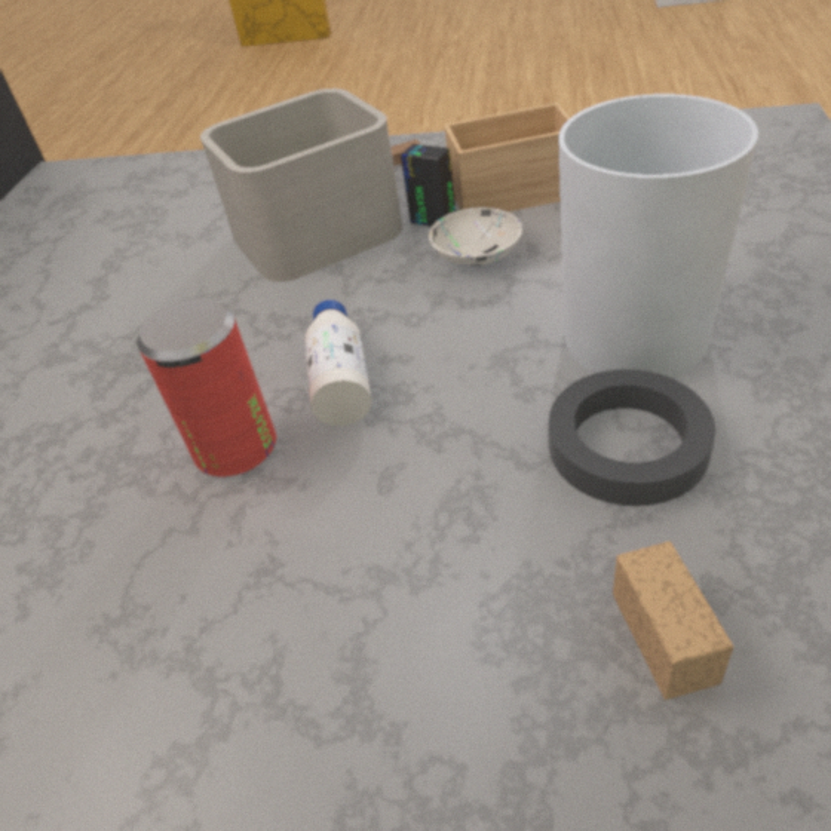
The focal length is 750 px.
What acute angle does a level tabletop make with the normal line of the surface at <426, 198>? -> approx. 0 degrees
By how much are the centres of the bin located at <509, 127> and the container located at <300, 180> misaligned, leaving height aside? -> approx. 0.217 metres
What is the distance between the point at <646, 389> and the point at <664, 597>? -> approx. 0.187 metres
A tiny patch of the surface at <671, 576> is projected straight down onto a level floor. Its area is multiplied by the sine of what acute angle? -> approx. 90 degrees
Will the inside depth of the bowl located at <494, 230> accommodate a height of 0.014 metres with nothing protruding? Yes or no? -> yes
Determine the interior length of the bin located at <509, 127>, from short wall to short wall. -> approx. 0.116 metres
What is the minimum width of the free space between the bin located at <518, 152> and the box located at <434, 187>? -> approx. 0.007 metres
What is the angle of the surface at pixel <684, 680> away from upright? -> approx. 0 degrees
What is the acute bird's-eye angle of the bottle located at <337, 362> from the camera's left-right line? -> approx. 81 degrees
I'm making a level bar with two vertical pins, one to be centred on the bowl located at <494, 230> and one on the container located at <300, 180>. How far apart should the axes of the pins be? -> approx. 0.186 metres
